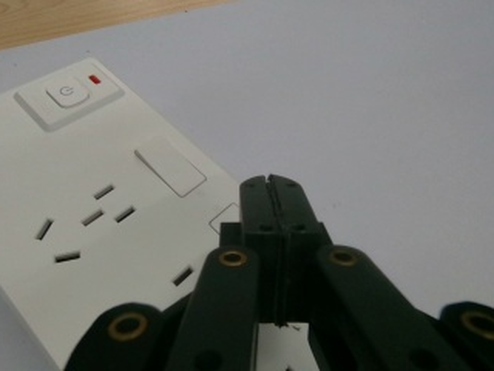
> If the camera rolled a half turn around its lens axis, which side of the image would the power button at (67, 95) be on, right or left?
right
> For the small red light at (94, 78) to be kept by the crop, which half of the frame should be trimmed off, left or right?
right
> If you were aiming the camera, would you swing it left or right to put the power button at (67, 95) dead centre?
left
